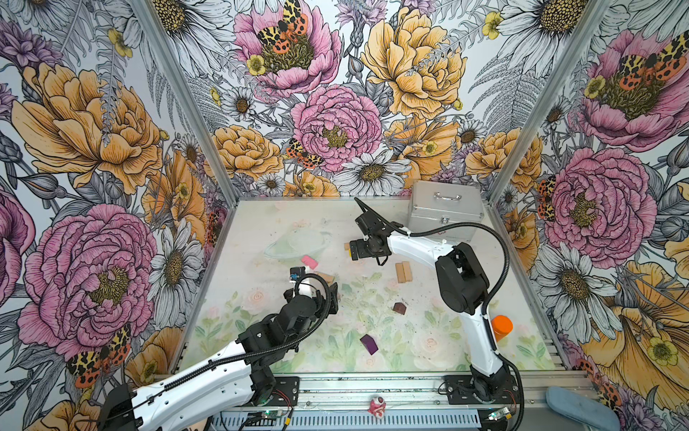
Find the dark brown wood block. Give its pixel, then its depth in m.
(399, 307), 0.898 m
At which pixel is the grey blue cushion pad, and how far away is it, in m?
(573, 405), 0.710 m
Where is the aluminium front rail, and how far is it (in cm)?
(454, 398), 74.1 cm
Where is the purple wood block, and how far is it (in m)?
(369, 342), 0.830 m
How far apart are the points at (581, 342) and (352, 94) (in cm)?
104.2
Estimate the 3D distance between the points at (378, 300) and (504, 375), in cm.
40.5
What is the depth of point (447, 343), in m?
0.843
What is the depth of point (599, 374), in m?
0.746
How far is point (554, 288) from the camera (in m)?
0.910
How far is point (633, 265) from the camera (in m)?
0.656
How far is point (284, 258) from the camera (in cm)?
104.4
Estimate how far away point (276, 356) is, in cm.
55.7
